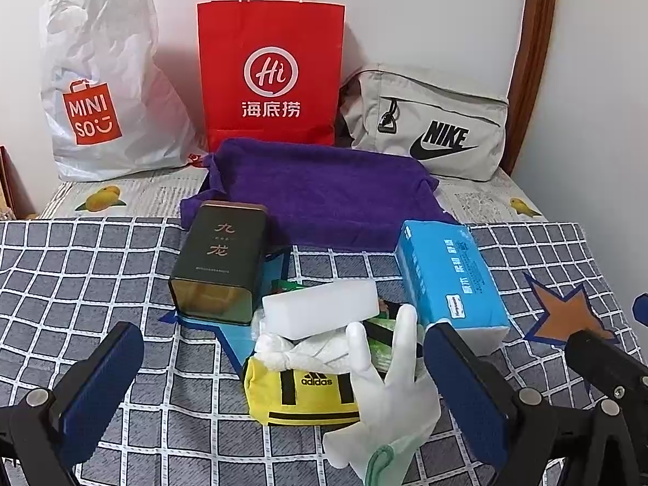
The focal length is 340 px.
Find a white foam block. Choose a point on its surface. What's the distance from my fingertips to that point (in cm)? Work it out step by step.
Where the fingertips would meet: at (283, 316), depth ≈ 13.1 cm
White foam block: at (297, 314), depth ≈ 24.2 cm
Ahead = object depth - fingertip depth = 24.2 - 13.1 = 11.1 cm
Right of the fingertips ≈ 1.0 cm
Down from the fingertips ≈ 2.8 cm
Straight-line distance = sqrt(ahead^2 + right^2 + down^2) = sqrt(11.1^2 + 1.0^2 + 2.8^2) = 11.5 cm
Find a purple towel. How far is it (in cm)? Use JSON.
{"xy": [324, 196], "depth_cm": 49.5}
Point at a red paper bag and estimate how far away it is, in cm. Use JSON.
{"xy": [270, 58], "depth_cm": 47.7}
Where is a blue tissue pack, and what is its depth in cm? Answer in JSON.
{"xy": [446, 277], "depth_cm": 30.5}
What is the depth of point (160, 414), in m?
0.234
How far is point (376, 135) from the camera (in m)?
0.553
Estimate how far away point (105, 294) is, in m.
0.335
